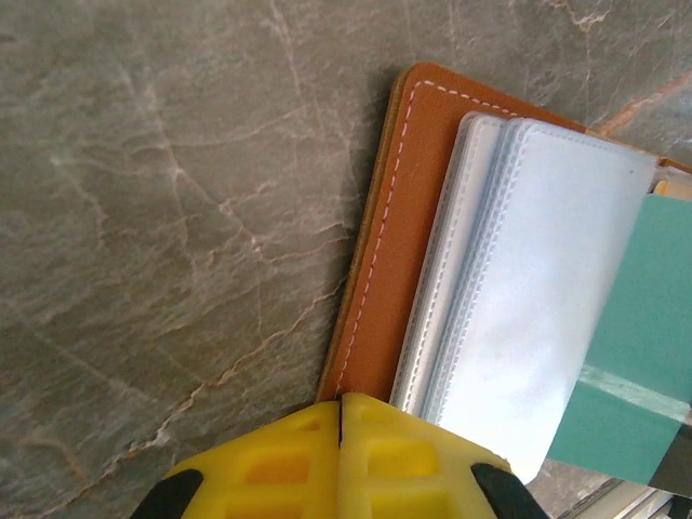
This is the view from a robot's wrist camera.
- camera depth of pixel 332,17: 67 mm
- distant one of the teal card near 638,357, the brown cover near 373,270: the teal card
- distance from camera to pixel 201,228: 67 mm
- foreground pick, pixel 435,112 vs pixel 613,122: pixel 435,112
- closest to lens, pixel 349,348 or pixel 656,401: pixel 349,348
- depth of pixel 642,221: 104 mm
